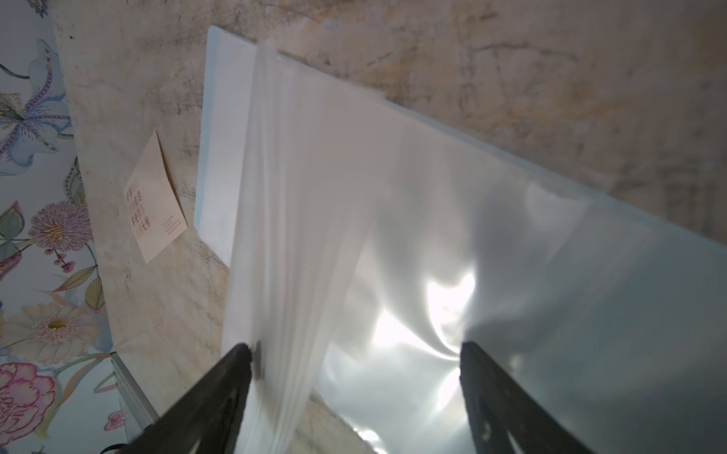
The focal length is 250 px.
The picture puts the surface at (82, 191) at a depth of 19 inches.
The depth at the surface at (334, 374) is 6 inches.
The distance from the camera to the surface at (507, 400) comes out to 3 inches.
From the viewpoint of this photo, the surface at (194, 391) is 3 inches away.
